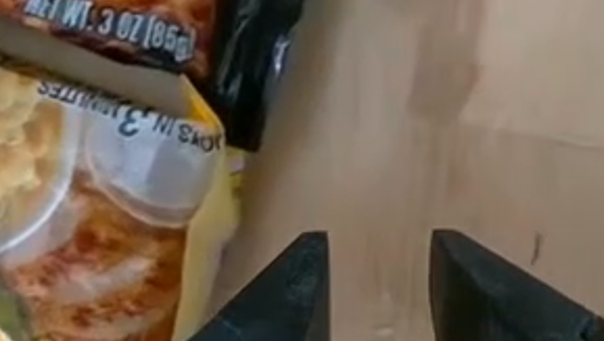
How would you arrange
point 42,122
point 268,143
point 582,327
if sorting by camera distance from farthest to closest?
point 268,143, point 42,122, point 582,327

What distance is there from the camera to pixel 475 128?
0.13 m

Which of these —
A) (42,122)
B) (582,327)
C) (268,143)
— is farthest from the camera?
(268,143)

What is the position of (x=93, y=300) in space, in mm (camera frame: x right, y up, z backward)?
(-35, -22, -116)

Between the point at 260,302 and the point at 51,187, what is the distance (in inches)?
2.19

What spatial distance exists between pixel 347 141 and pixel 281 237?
0.02 metres

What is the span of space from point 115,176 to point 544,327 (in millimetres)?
73

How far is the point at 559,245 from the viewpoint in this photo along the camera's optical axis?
0.13 metres

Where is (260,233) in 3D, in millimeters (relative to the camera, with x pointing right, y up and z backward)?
(-9, -13, -142)

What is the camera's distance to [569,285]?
0.13 m

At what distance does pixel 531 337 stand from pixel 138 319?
2.80 inches

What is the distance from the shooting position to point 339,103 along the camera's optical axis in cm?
13.7

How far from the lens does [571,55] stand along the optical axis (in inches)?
4.95

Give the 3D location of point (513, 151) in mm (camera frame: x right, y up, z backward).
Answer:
(41, 4, -129)

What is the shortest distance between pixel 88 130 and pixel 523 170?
8.0 cm

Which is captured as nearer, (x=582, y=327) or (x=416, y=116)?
(x=582, y=327)

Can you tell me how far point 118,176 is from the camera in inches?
4.52

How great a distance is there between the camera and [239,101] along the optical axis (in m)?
0.12

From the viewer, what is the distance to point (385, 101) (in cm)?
13.4

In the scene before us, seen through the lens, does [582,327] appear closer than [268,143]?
Yes

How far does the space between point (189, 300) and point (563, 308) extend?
6.7 centimetres

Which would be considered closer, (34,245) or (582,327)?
(582,327)

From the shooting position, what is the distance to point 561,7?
12.6cm
